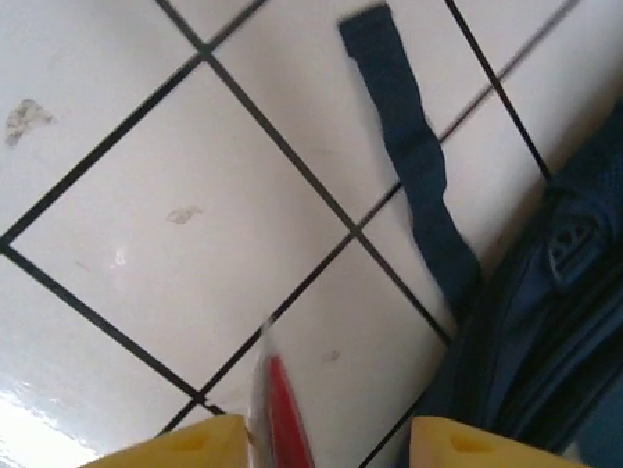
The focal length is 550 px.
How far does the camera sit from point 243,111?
21.5 centimetres

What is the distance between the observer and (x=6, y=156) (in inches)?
7.30

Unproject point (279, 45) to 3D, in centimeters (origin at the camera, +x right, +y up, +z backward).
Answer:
(-1.2, 7.4, -21.5)

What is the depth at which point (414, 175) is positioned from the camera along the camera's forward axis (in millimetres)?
249

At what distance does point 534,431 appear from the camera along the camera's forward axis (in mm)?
254

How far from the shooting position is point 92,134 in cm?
19.5

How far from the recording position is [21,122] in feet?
0.61

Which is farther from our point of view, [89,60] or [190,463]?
[89,60]

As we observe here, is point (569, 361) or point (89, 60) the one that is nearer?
point (89, 60)

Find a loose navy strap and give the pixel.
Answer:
[411, 171]

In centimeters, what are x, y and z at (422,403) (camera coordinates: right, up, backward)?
(5.7, -8.7, -28.1)

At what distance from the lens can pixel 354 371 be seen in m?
0.27

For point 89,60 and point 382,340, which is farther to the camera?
point 382,340

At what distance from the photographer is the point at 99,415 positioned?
0.22 metres

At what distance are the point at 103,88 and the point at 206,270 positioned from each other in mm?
78

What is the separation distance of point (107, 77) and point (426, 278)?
169 mm

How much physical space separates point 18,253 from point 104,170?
4.2 centimetres

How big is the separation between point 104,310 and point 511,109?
208 mm
